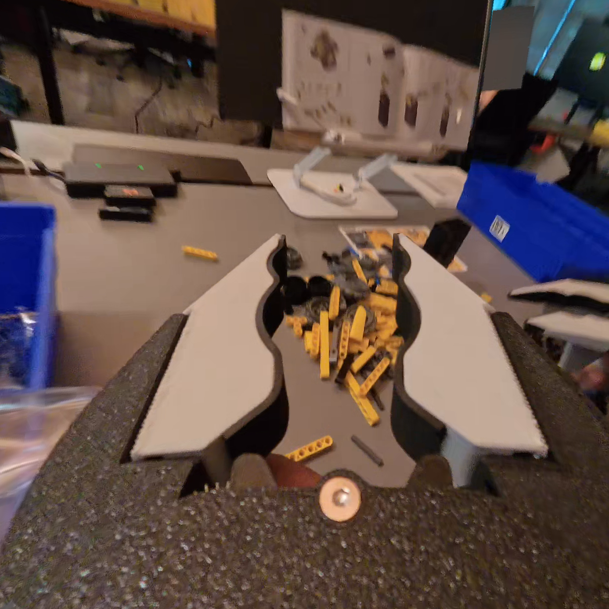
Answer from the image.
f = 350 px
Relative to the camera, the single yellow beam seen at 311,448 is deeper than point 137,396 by 21.7cm.
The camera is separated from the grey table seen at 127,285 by 38.7cm.
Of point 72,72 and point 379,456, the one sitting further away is point 72,72.
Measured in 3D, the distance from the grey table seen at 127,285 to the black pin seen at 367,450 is 28.6cm.
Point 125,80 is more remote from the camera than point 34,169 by 251.5cm.
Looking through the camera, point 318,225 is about 56.4cm away.
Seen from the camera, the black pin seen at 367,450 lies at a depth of 30.4cm.
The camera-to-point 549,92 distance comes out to 184.6cm.
